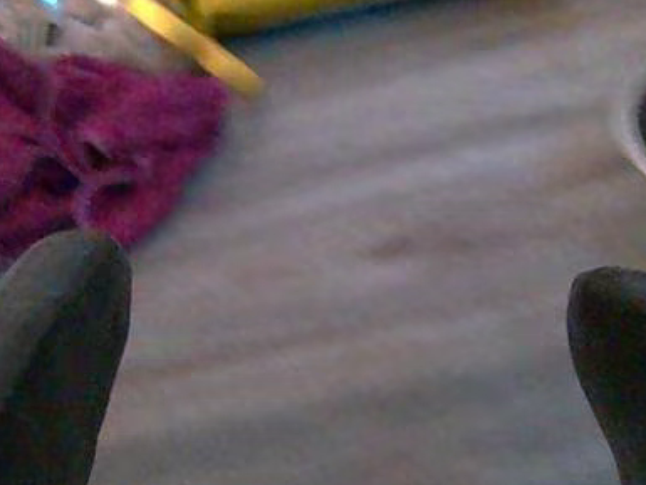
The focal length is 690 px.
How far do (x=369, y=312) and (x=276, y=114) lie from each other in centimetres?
14.7

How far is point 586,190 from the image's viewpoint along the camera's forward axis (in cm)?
23.0

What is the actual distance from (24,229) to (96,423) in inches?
7.13

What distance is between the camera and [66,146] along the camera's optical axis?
26.4cm

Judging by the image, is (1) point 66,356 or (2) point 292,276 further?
(2) point 292,276

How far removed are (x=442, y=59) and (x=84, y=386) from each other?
0.296 meters

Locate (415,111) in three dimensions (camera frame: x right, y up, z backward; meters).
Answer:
(0.040, 0.058, -0.297)

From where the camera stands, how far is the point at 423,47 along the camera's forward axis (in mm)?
356

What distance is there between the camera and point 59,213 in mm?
251

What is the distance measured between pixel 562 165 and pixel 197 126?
0.143 m

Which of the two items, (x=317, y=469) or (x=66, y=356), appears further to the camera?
(x=317, y=469)

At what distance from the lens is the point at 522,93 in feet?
0.974

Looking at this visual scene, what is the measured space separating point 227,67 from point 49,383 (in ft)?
0.838

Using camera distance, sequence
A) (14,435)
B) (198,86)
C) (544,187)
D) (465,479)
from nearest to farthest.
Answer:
(14,435) → (465,479) → (544,187) → (198,86)

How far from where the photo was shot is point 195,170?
0.284m

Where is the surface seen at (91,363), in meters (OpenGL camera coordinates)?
(-0.028, -0.015, -0.082)

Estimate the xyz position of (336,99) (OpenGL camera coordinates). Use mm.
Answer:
(6, 68, -320)

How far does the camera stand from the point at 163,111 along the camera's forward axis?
0.867 feet

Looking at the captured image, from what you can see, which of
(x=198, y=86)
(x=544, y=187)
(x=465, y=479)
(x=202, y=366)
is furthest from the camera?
(x=198, y=86)

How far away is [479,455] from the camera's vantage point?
6.12 inches

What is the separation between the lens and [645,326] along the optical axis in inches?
3.17

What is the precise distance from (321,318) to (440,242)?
0.161 feet

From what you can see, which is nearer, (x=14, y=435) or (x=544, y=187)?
(x=14, y=435)
